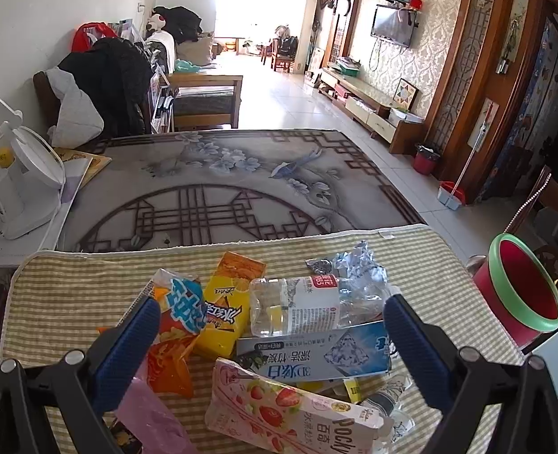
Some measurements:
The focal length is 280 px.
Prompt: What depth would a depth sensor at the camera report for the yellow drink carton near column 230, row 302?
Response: roughly 11.6 in

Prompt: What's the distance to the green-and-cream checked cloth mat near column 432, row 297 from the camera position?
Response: roughly 15.0 in

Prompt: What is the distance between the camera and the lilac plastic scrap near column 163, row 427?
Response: roughly 6.4 in

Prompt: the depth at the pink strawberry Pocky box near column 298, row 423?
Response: roughly 6.8 in

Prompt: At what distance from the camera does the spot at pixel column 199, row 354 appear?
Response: roughly 10.7 in

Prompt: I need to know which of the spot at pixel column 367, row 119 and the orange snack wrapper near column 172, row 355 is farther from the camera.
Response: the spot at pixel column 367, row 119

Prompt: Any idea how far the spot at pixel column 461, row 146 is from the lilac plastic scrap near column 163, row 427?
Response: roughly 106.8 in

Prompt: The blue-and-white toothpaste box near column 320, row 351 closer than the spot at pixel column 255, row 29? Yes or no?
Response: yes

